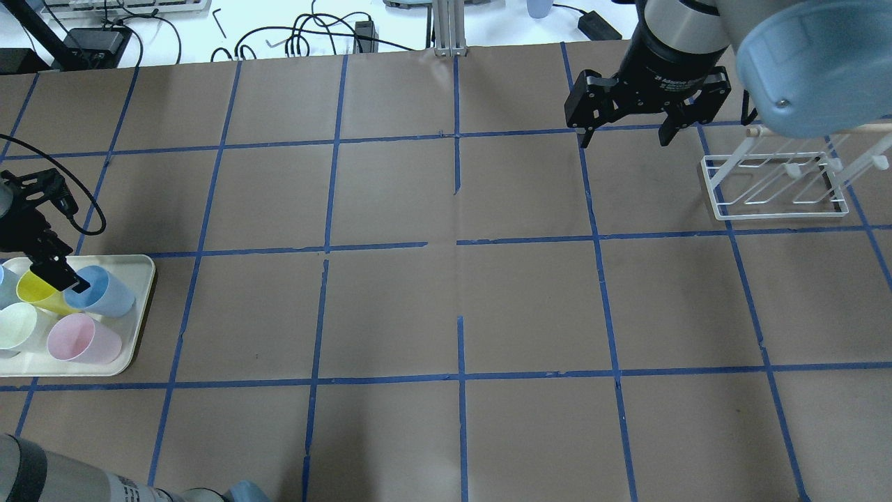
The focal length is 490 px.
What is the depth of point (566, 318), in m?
0.816
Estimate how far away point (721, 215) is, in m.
0.873
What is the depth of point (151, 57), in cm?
123.0
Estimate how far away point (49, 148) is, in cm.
103.9
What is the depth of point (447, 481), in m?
0.720
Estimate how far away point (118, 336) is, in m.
0.815
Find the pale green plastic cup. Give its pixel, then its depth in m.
(17, 320), 0.805 m
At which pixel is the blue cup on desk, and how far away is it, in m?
(536, 8), 1.195 m
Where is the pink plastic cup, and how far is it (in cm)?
(77, 337), 80.3 cm
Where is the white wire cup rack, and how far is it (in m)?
(783, 183), 0.880 m
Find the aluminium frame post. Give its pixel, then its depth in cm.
(449, 34), 101.0 cm
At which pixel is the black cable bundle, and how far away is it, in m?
(301, 30), 1.192 m
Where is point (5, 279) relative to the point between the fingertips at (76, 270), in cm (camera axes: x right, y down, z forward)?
-13.1, 1.7, 1.5
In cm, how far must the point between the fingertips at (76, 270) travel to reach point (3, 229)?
15.3
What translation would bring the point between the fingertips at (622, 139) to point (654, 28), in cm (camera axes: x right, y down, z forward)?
-3.4, -5.1, -16.8
